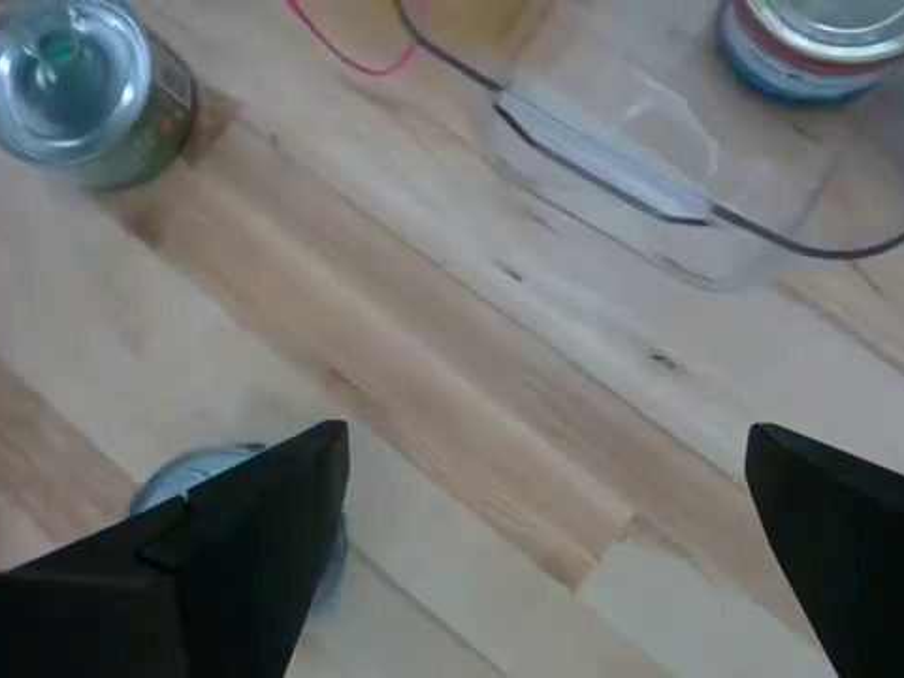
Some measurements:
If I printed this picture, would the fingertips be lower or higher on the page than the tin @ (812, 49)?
Lower

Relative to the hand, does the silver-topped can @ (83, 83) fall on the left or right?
Left

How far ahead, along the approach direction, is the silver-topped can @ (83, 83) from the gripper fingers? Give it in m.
0.198 m

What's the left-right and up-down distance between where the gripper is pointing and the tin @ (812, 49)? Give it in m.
Right 0.109 m, then up 0.078 m

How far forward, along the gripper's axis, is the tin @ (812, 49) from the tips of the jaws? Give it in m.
0.155 m

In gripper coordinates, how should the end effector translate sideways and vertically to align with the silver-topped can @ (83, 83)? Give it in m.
Left 0.193 m, then up 0.068 m

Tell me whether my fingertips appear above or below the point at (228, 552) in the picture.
Above

